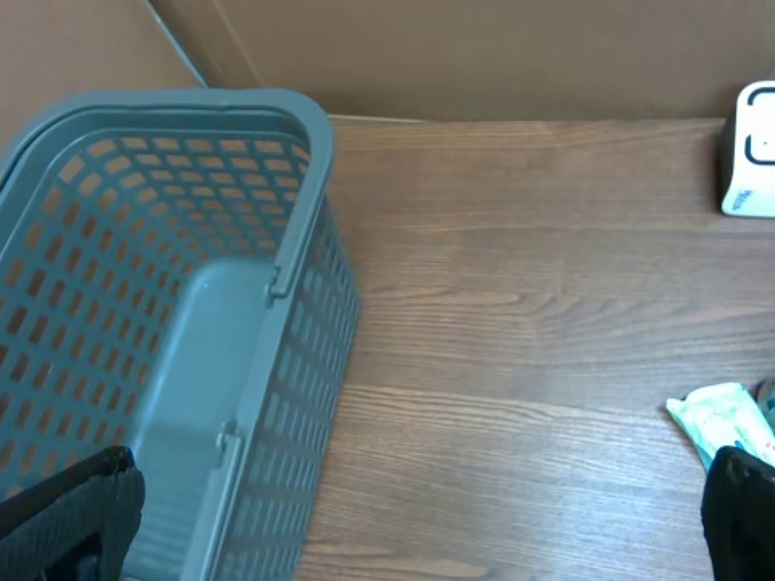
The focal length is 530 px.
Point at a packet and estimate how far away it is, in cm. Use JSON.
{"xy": [716, 413], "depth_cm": 48.7}
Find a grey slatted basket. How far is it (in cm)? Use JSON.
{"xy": [134, 321], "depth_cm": 59.0}
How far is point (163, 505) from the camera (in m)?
0.574
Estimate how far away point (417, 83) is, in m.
0.715
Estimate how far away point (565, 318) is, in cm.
57.9
